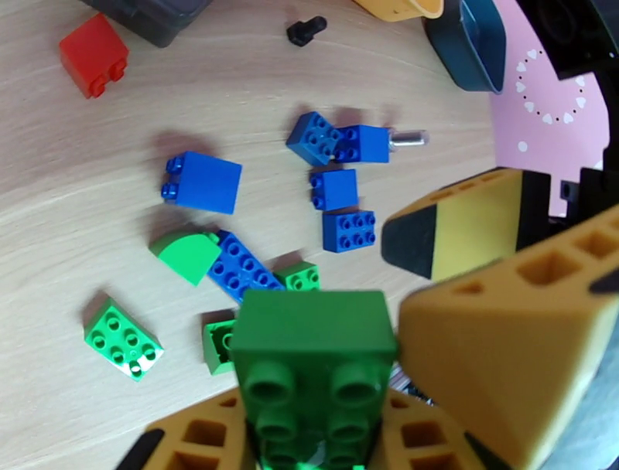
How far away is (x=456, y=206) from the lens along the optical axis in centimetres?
10.9

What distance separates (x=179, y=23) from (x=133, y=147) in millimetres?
84

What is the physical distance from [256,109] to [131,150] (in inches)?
3.86

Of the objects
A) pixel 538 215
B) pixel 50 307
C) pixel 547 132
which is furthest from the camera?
pixel 547 132

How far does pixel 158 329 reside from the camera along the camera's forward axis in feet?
0.664

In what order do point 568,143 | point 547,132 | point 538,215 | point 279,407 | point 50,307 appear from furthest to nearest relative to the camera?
1. point 547,132
2. point 568,143
3. point 50,307
4. point 538,215
5. point 279,407

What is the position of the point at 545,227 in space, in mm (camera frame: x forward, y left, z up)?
(106, -95, 6)

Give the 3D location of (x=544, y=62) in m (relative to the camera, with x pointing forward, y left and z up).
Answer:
(0.441, -0.477, 0.369)

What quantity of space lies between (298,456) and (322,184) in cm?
21.5

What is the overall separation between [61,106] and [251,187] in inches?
6.07

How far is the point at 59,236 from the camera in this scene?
0.152 metres

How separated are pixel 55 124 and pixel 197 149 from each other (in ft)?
0.345

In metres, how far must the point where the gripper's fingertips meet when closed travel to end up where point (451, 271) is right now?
0.068

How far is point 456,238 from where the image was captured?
4.43 inches

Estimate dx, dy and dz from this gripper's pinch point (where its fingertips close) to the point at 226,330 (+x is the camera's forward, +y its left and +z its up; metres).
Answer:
(0.137, 0.065, -0.017)

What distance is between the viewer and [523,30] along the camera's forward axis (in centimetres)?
44.5

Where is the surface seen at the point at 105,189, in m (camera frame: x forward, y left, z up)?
(0.169, 0.129, 0.033)

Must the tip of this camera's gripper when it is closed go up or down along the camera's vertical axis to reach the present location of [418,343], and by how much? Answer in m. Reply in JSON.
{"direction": "up", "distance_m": 0.030}

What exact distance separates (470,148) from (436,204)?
16.88 inches

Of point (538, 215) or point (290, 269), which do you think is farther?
point (290, 269)

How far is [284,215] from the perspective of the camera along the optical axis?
0.257 m

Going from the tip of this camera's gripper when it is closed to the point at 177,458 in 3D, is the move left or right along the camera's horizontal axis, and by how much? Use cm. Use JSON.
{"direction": "left", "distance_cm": 3.1}

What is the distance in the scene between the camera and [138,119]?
17.5 cm

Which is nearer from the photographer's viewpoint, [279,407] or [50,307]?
[279,407]

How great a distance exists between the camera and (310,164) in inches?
10.42

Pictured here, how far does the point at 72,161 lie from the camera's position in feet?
0.496

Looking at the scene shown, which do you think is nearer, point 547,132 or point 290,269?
point 290,269
